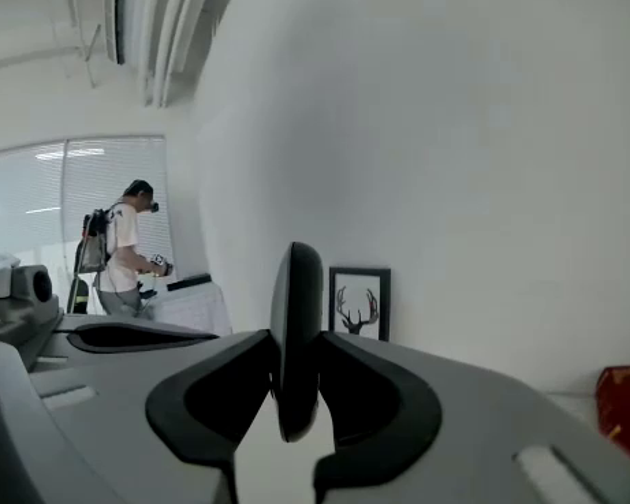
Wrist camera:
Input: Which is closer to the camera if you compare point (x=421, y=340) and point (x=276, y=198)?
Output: point (x=421, y=340)
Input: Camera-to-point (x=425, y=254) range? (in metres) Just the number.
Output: 0.328
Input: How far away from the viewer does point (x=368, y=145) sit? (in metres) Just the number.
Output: 0.365
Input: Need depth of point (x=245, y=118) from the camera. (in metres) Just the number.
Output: 0.752
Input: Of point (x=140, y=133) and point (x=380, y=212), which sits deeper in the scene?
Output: point (x=140, y=133)
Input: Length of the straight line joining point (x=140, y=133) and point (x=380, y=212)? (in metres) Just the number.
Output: 2.611
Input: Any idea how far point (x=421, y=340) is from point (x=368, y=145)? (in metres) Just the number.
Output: 0.380
